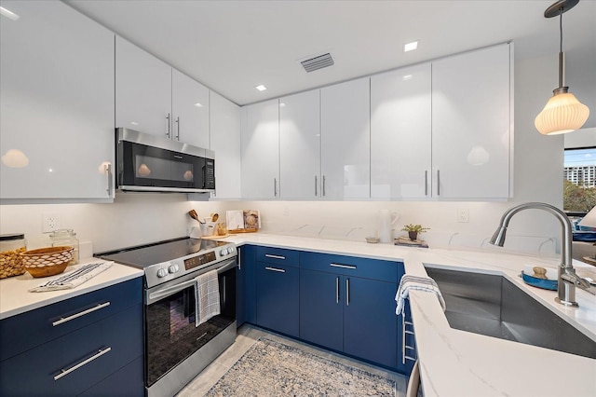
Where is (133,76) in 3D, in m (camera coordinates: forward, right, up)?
(1.67, -1.17, 0.87)

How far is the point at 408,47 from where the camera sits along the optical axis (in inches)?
67.7

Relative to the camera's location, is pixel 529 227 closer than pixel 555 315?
No

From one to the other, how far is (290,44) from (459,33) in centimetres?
115

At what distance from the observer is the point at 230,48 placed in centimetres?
174

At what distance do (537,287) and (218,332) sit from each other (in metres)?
2.17

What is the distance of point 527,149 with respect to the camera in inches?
74.0

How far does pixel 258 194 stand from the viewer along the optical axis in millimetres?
2635

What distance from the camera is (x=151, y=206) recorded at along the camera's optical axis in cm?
214

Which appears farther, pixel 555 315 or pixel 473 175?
pixel 473 175

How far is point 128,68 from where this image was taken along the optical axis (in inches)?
64.7

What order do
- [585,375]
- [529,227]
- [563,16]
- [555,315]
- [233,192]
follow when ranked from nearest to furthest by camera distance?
[585,375] < [555,315] < [563,16] < [529,227] < [233,192]

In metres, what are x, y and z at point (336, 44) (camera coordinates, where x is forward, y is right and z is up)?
(1.69, 0.28, 1.11)

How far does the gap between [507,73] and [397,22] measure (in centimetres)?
91

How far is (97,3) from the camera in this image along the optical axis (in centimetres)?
134

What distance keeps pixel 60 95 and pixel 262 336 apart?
237 centimetres

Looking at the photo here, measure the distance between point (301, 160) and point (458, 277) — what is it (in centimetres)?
162

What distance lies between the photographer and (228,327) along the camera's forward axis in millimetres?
2117

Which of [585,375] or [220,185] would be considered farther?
[220,185]

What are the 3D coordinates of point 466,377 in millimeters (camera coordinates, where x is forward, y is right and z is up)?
(605, 434, -463)

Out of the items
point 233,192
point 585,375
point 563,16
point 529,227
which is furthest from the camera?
point 233,192

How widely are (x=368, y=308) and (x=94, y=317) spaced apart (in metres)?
1.75

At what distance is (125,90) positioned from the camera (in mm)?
1626
